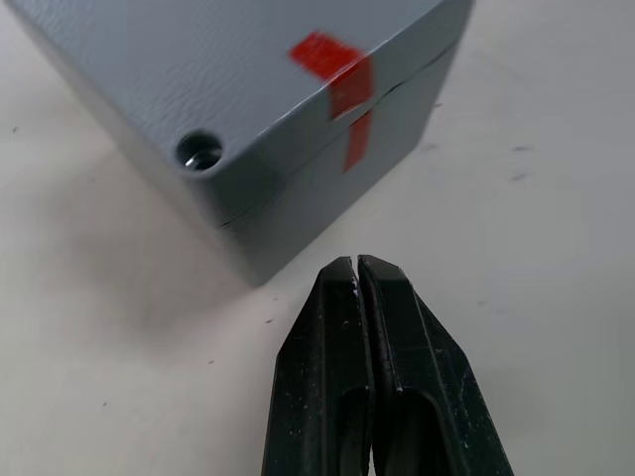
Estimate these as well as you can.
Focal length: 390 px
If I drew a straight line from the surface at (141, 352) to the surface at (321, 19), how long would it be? About 8.8 centimetres apart.
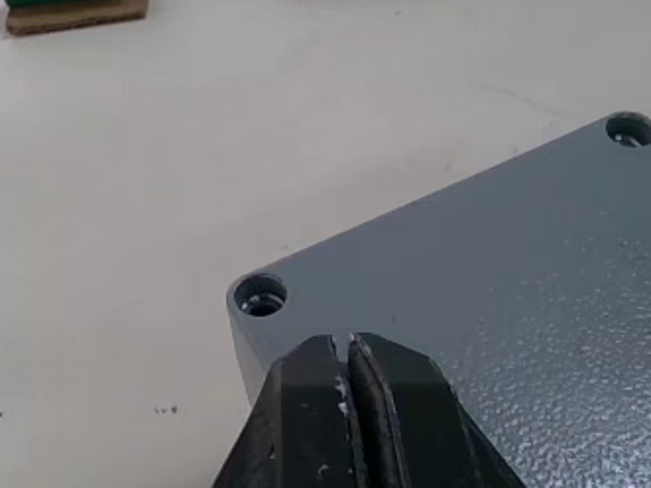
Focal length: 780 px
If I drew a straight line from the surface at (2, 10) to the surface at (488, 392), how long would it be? About 20.7 centimetres apart.
